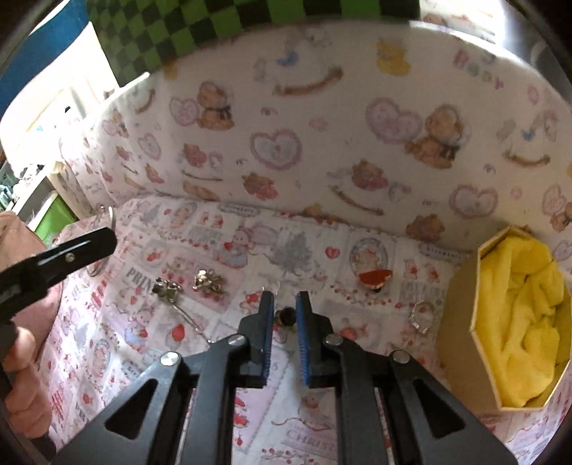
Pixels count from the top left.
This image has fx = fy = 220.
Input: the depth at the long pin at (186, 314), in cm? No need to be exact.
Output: roughly 14 centimeters
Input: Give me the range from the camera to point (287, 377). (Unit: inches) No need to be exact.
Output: roughly 4 inches
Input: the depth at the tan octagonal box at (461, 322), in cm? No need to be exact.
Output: roughly 8 centimeters
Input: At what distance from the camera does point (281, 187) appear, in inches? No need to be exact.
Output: roughly 6 inches
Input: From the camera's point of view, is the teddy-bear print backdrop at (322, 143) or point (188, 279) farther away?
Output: point (188, 279)
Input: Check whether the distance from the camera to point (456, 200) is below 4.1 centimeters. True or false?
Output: false
